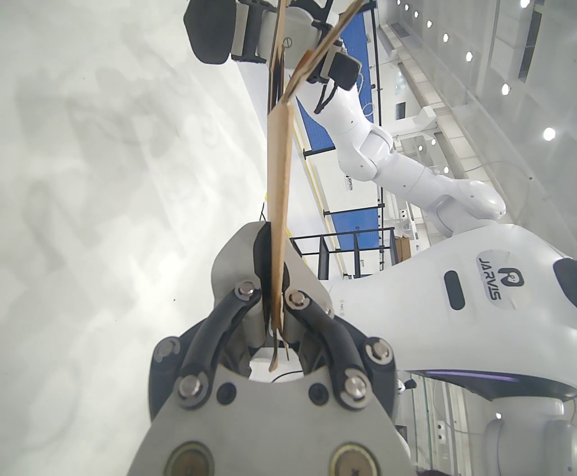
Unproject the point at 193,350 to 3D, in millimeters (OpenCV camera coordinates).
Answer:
(-26, 34, 67)

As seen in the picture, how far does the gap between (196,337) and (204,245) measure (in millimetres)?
326

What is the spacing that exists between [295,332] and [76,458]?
267 mm

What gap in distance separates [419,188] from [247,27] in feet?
1.572

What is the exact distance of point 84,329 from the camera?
0.654ft

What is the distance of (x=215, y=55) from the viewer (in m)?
0.187

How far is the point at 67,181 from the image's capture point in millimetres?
196

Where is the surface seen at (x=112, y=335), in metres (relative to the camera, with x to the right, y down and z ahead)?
(-0.176, 0.101, 0.223)

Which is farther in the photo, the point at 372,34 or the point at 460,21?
the point at 460,21

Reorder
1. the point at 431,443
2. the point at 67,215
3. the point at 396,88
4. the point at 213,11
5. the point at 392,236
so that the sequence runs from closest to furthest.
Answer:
the point at 213,11, the point at 67,215, the point at 392,236, the point at 431,443, the point at 396,88

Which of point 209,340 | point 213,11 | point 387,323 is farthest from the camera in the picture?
point 387,323

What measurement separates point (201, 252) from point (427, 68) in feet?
22.540

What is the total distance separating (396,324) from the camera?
16.36 inches

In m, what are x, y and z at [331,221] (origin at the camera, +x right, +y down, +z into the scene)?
(1.103, -0.393, 4.255)

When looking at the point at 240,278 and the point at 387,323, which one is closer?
the point at 240,278

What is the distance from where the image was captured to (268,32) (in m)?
0.183

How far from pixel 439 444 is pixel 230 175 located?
224.44 inches

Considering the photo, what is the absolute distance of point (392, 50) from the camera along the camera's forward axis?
4.564 meters

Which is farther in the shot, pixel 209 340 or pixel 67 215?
pixel 67 215

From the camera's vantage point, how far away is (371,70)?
2.447 m

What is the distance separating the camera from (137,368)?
244mm

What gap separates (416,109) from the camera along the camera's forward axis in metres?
4.768

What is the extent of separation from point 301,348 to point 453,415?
5.527 meters
